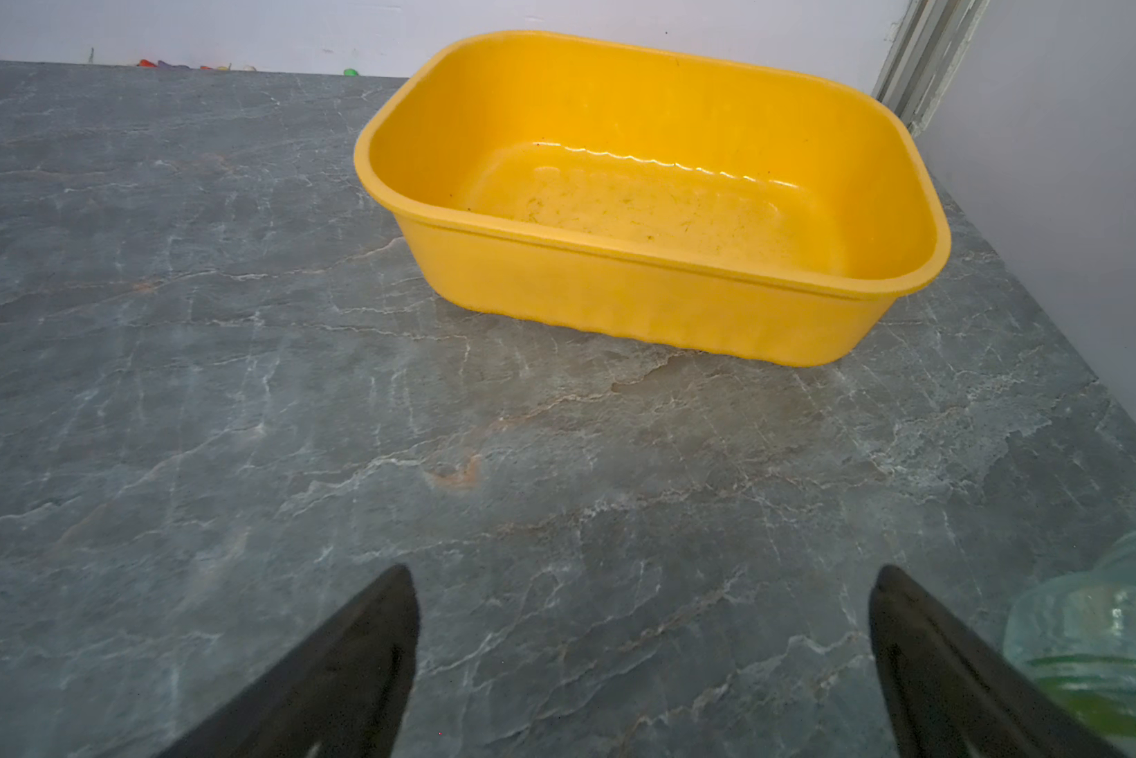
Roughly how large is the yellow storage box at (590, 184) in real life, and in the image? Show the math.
Physical size ≈ 23.4 cm
Edges: (356, 145), (949, 245)
Size in the image = √((949 − 356)² + (245 − 145)²) = 601 px
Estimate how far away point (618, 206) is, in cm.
28.1
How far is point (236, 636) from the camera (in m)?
0.139
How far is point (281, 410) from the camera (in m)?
0.182
